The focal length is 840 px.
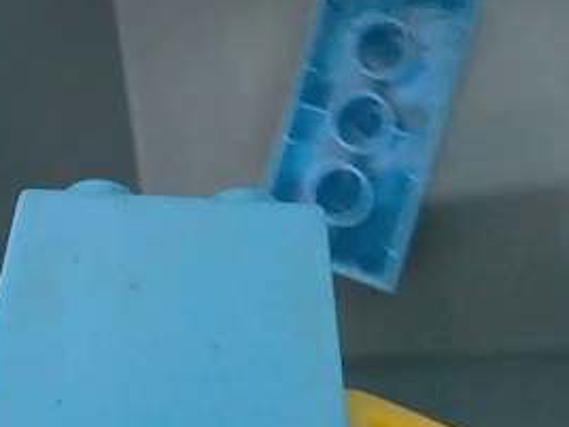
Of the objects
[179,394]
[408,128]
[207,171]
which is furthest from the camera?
[207,171]

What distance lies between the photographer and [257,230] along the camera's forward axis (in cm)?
8.0

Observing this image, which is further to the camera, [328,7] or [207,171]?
[207,171]

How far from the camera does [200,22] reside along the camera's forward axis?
0.209 meters

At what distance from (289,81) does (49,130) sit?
63mm

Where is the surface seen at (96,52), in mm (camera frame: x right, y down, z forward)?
(-46, -39, 197)

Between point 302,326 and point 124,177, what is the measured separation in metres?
0.138

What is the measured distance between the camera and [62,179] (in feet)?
0.566

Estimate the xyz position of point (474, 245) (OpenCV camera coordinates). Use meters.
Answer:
(0.042, 0.007, 0.199)

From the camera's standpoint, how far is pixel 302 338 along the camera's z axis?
0.073 m

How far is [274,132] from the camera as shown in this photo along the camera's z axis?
20.7 centimetres

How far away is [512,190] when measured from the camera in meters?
0.196

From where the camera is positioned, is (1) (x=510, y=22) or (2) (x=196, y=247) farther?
(1) (x=510, y=22)

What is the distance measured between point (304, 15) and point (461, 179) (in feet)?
0.173

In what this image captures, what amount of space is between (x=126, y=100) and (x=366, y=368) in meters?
0.088

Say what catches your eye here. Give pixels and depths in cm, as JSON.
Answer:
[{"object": "light-blue brick", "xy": [147, 408], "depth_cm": 6.7}, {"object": "blue brick", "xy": [374, 122], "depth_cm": 18.3}]

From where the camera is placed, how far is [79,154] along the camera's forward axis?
0.598 feet

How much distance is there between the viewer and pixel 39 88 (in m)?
0.167
